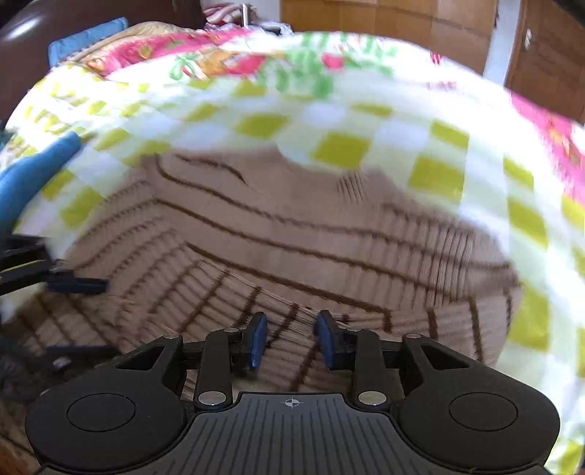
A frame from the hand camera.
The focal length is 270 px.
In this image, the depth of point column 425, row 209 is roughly 0.208 metres.
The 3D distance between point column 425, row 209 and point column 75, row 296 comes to 0.310 metres.
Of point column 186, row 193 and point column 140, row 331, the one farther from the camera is point column 186, row 193.
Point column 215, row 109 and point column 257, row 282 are 0.312 metres apart.
